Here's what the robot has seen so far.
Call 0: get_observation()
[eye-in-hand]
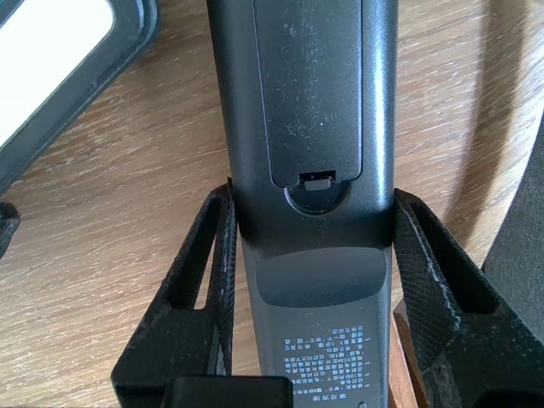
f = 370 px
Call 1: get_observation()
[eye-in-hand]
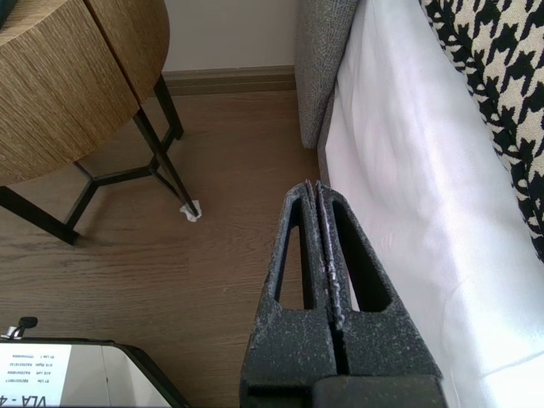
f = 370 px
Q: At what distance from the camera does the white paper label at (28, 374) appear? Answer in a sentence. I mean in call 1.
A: The distance from the camera to the white paper label at (28, 374) is 20.8 in.
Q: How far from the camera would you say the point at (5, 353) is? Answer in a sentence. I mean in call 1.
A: The point at (5, 353) lies at roughly 21.1 in from the camera.
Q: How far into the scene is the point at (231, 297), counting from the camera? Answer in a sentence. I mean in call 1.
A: The camera sees the point at (231, 297) at a depth of 30.5 in.
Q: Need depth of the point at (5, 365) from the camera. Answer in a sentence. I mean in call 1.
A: The camera is separated from the point at (5, 365) by 20.9 in.
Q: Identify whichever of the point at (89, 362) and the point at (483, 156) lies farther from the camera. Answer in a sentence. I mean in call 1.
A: Of the point at (89, 362) and the point at (483, 156), the one with the larger depth is the point at (89, 362).
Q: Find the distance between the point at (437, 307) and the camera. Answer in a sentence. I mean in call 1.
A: Seen from the camera, the point at (437, 307) lies at a depth of 10.0 in.
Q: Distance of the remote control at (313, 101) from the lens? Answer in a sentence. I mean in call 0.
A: The camera is separated from the remote control at (313, 101) by 3.8 in.
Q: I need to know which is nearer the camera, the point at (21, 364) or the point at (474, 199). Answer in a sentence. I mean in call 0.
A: Weighing the point at (21, 364) against the point at (474, 199) for camera distance, the nearer is the point at (474, 199).
